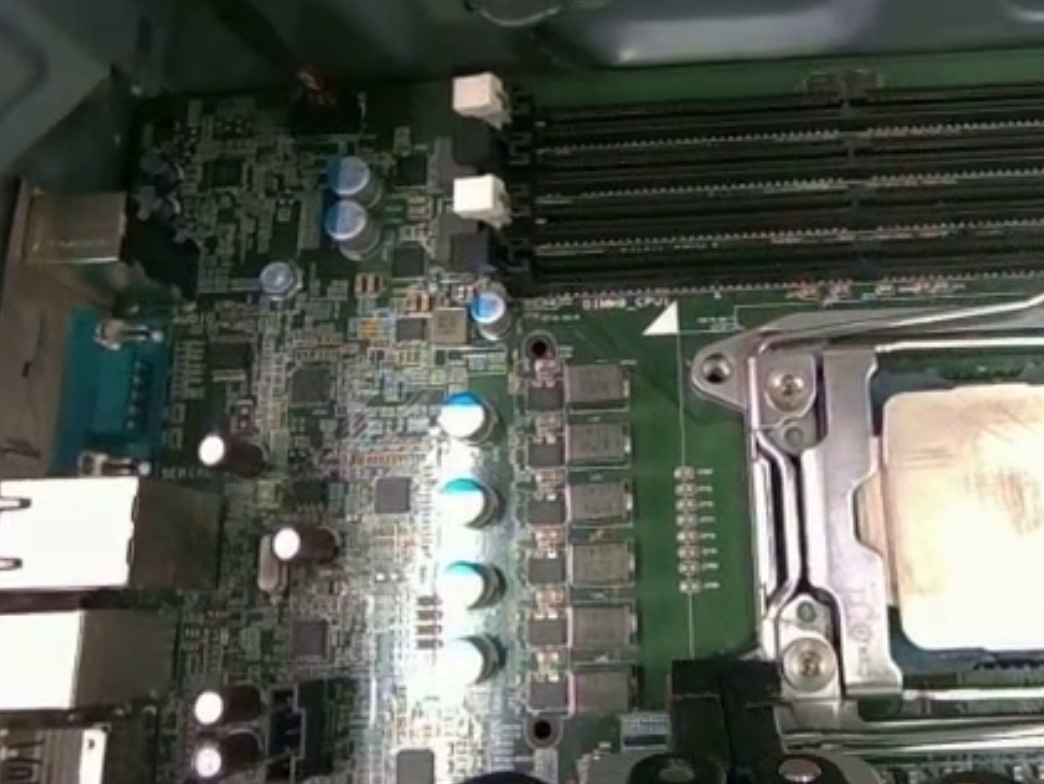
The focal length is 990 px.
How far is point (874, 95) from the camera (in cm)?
19.0
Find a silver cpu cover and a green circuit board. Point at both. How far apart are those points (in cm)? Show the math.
Silver cpu cover: at (1003, 554), depth ≈ 16.2 cm
Green circuit board: at (336, 373), depth ≈ 18.3 cm
Difference in the image plane ≈ 12.0 cm
Depth difference = 18.3 − 16.2 = 2.1 cm
Total distance = √(difference in the image plane² + depth difference²) = √(12.0² + 2.1²) = 12.2 cm
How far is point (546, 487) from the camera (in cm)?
17.5
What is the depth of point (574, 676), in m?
0.161
